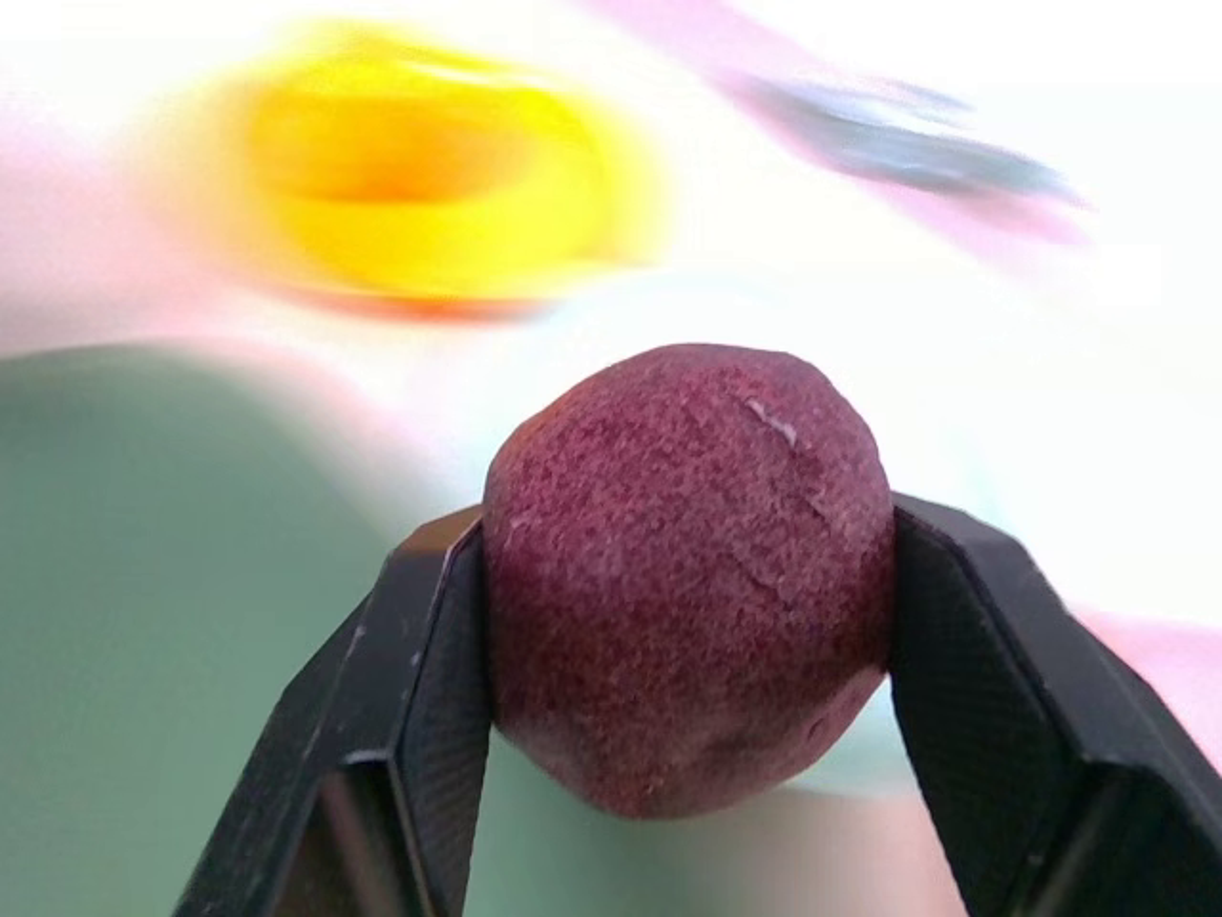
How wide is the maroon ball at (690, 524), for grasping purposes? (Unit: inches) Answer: Looks like 1.8 in.
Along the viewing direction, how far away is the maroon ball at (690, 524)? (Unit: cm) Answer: 7.7 cm or so.
